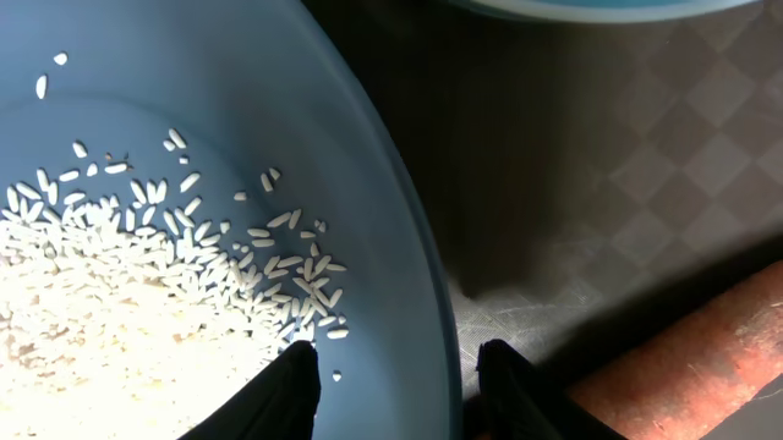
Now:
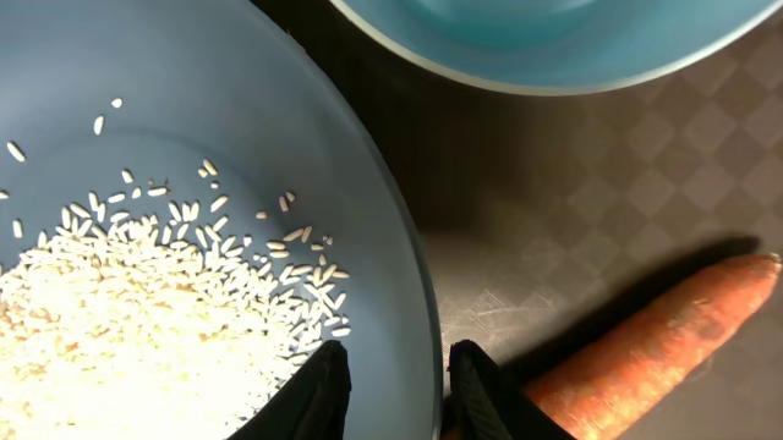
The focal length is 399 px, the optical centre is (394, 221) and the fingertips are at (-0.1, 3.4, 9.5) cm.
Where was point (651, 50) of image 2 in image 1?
out of view
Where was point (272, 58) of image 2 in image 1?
out of view
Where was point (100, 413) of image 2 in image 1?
[63, 421]
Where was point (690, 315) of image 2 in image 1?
[767, 321]
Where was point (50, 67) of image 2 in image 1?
out of view
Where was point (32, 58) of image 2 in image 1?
out of view
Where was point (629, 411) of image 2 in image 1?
[684, 436]
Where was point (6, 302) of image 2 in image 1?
out of view
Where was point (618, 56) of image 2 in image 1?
out of view
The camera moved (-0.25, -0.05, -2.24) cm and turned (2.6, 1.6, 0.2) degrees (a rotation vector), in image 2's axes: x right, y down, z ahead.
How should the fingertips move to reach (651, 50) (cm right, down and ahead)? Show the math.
Match in image 1: out of view, so can't triangulate
Depth by eye: about 8.2 cm
Right of the camera = (x - centre x) * depth / focal length = (651 - 394) * 8.2 / 399 = 5.3 cm
Down from the camera = (y - centre y) * depth / focal length = (50 - 221) * 8.2 / 399 = -3.5 cm
From the fingertips = (right, down, depth) - fingertips = (5.3, -3.5, 8.2) - (-0.1, 3.4, 9.5) = (5.4, -6.9, -1.3) cm
Between the fingers? no
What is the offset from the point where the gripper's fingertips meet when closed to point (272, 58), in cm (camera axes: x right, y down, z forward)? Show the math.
Match in image 1: out of view, so can't triangulate
Depth by eye: about 11.4 cm
Right of the camera = (x - centre x) * depth / focal length = (272 - 394) * 11.4 / 399 = -3.5 cm
Down from the camera = (y - centre y) * depth / focal length = (58 - 221) * 11.4 / 399 = -4.7 cm
From the fingertips = (right, down, depth) - fingertips = (-3.5, -4.7, 11.4) - (-0.1, 3.4, 9.5) = (-3.4, -8.1, 1.9) cm
Between the fingers? no
